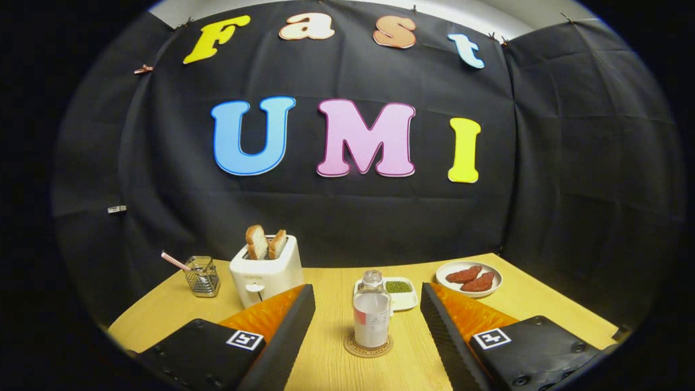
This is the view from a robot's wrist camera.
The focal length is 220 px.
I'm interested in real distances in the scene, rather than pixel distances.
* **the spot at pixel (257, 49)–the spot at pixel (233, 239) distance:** 864 mm
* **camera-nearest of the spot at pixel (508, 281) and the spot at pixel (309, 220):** the spot at pixel (508, 281)
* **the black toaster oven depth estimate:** not found
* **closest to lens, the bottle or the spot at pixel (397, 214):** the bottle
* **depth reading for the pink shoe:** pink shoe not found
